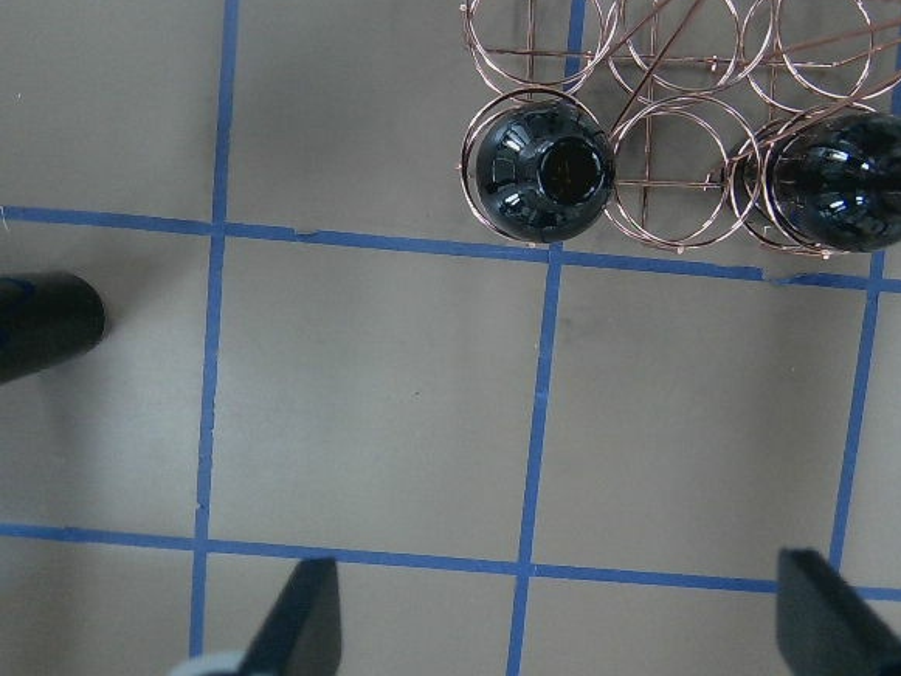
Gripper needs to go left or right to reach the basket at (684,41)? right
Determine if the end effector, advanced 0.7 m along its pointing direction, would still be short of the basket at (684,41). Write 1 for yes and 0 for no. 0
